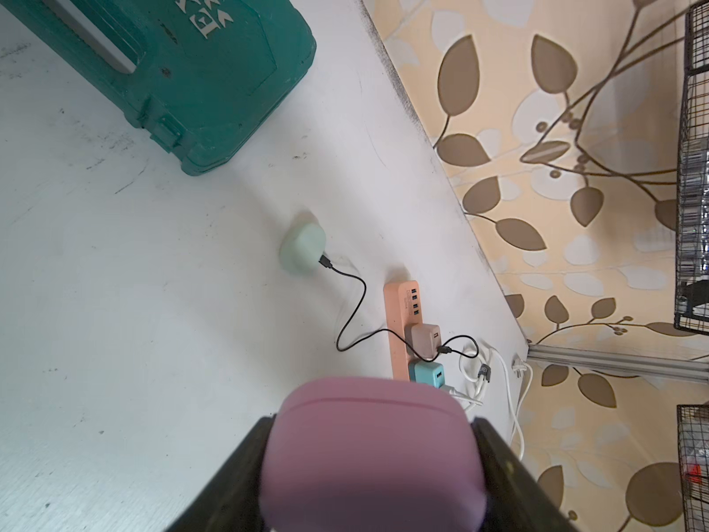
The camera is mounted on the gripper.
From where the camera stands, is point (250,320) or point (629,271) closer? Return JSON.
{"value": "point (250,320)"}

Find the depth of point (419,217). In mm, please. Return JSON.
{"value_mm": 520}

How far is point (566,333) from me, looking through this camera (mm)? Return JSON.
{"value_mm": 759}

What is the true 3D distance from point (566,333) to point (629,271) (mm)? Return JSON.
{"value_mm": 258}

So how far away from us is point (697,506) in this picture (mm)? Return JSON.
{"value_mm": 474}

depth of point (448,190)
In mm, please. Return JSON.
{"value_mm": 592}

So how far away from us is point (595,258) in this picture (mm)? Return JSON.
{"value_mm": 576}

